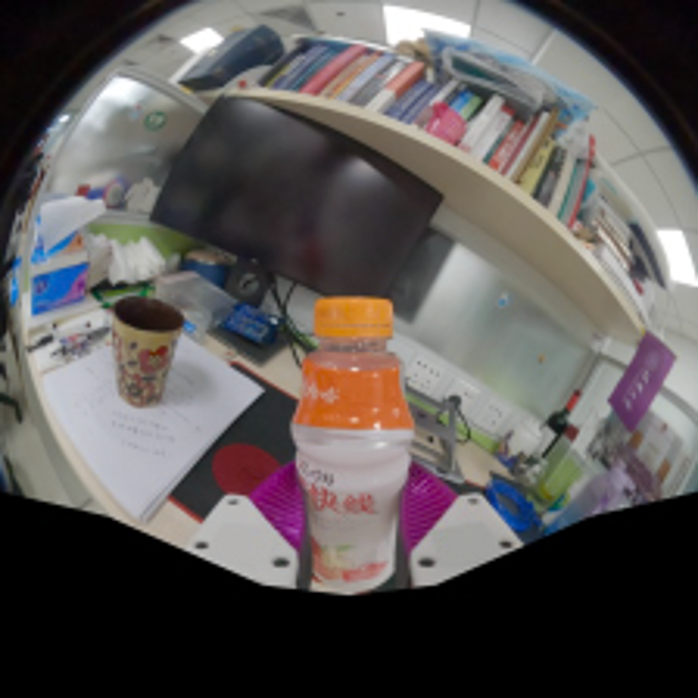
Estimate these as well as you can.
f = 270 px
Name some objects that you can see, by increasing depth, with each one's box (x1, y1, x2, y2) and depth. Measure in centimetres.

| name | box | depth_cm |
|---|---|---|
| brown paper cup | [112, 296, 184, 408] | 19.6 |
| black mouse pad | [168, 365, 296, 520] | 31.5 |
| book | [517, 137, 555, 196] | 34.5 |
| black computer monitor | [153, 97, 442, 296] | 47.6 |
| dark wine bottle | [542, 390, 583, 458] | 56.8 |

